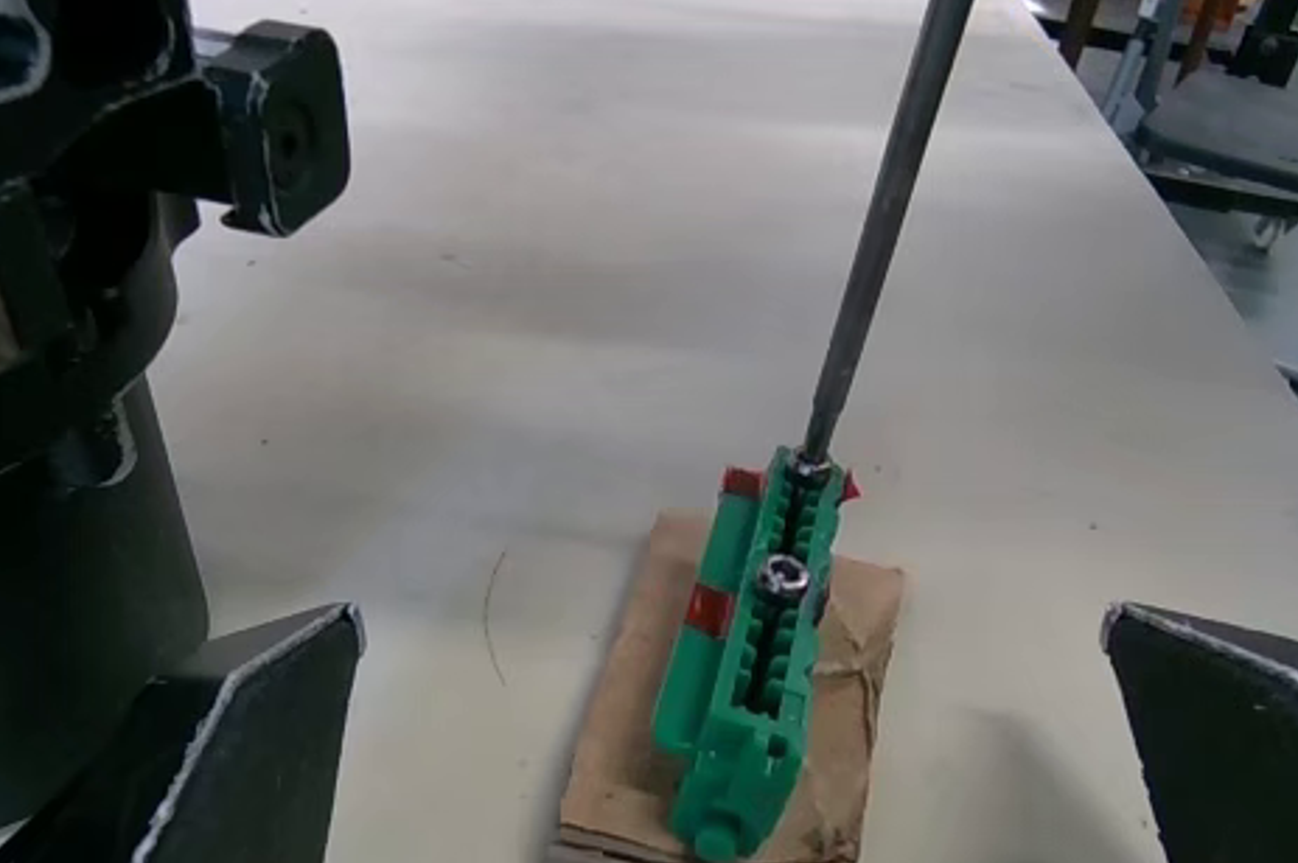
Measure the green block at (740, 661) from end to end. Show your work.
Real span ≈ 3.8 cm
Opposite edges: (711, 862), (771, 460)
Span in the image = √((771 - 711)² + (862 - 460)²) = 406 px
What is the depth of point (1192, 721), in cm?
8.5
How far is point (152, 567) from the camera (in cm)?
10.2
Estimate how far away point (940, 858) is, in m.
0.10
